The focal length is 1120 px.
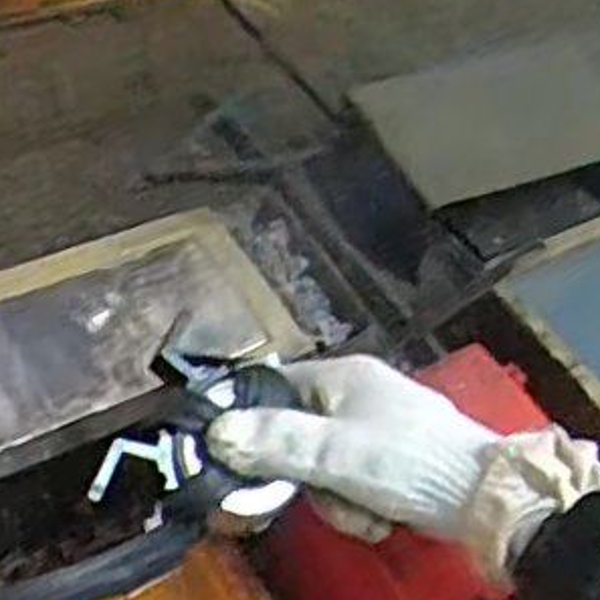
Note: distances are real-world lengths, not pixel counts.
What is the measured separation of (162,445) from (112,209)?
37.6 centimetres

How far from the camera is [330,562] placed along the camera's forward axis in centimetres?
59.3

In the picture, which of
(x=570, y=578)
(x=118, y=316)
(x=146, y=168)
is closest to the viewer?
(x=570, y=578)

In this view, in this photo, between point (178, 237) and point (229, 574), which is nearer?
point (229, 574)

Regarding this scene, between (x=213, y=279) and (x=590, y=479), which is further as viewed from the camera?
(x=213, y=279)

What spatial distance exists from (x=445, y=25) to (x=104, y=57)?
0.33 m

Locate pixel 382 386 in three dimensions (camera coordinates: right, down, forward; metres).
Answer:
(0.038, 0.040, 0.525)

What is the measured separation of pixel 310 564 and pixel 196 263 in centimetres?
20.0

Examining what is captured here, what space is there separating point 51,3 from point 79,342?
0.57 m

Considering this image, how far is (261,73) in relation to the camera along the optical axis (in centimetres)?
101.5

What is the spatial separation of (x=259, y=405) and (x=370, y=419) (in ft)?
0.16

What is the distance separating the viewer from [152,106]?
0.97 meters

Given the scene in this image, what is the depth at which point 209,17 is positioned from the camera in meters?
1.09

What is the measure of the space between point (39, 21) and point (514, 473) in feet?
2.58

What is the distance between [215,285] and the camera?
2.292 ft

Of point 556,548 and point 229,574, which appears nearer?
point 556,548

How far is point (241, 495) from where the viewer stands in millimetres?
521

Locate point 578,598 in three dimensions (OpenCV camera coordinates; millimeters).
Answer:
(113, 120, 464)

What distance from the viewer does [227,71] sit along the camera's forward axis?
101.5cm

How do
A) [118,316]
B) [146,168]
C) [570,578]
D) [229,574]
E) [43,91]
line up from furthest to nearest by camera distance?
1. [43,91]
2. [146,168]
3. [118,316]
4. [229,574]
5. [570,578]

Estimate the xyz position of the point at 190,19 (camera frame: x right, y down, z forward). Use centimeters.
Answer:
(-10.7, -27.5, 108.6)

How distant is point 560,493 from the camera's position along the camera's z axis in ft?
1.52

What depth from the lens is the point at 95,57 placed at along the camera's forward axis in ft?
3.41
